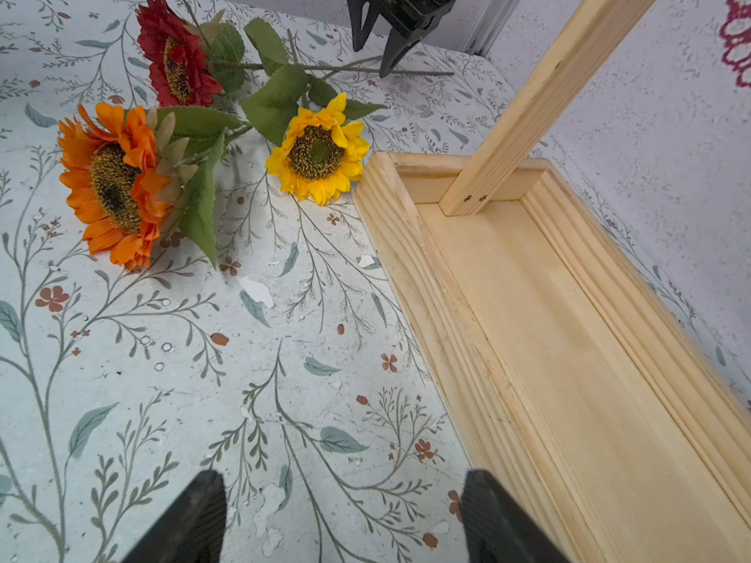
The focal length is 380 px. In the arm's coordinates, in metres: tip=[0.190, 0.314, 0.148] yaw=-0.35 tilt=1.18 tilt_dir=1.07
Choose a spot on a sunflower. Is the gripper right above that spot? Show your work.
Sunflower: at (315, 163)
Spot straight below the gripper: (258, 553)
Gap right in the picture ~ 0.006 m
Gap up in the picture ~ 0.261 m
Picture right, in the arm's axes = (cos(yaw), sin(yaw)) = (cos(-0.35), sin(-0.35)) = (0.939, -0.343)
Picture up, in the arm's axes = (-sin(yaw), cos(yaw)) = (0.343, 0.939)
Move = gap right * picture right + gap up * picture up = 0.006 * (0.939, -0.343) + 0.261 * (0.343, 0.939) = (0.095, 0.243) m
Goal = tip + move = (0.190, 0.314) + (0.095, 0.243) = (0.285, 0.557) m
Length of the move = sqrt(0.095**2 + 0.243**2) = 0.261 m
Lined up (within 0.02 m)? 0.261 >= 0.02, so no
